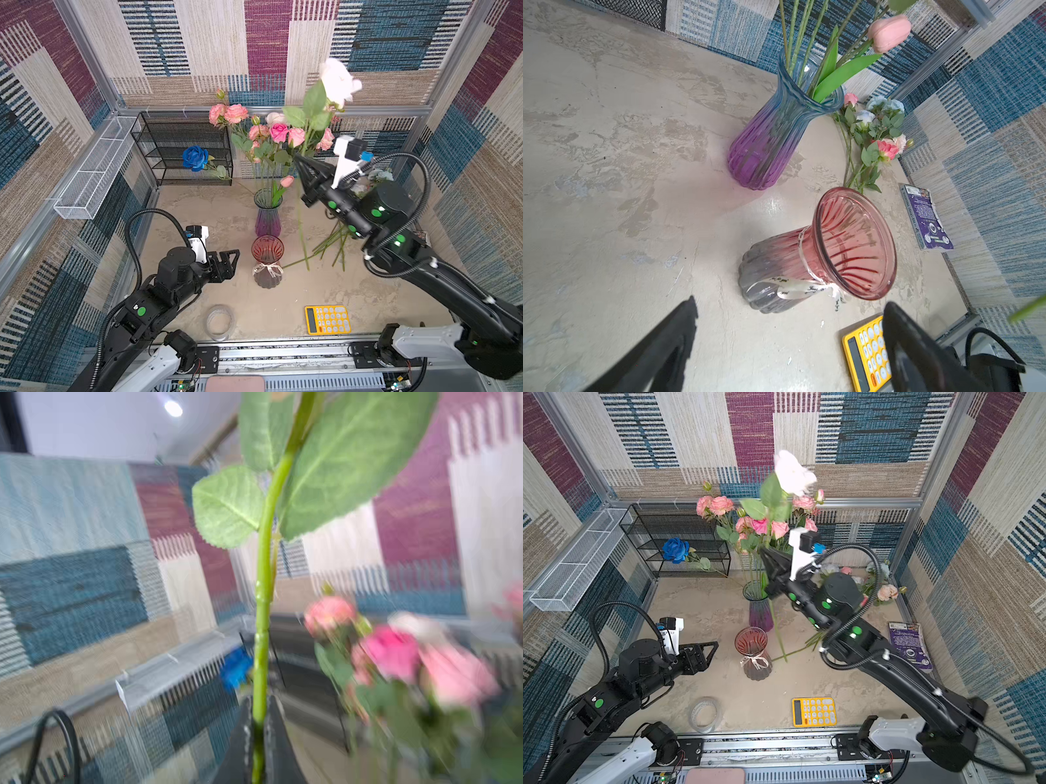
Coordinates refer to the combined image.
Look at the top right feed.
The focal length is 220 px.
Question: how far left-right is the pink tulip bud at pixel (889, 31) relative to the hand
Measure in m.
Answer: 0.118 right

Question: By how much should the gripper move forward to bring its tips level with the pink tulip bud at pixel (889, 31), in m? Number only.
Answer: 0.236

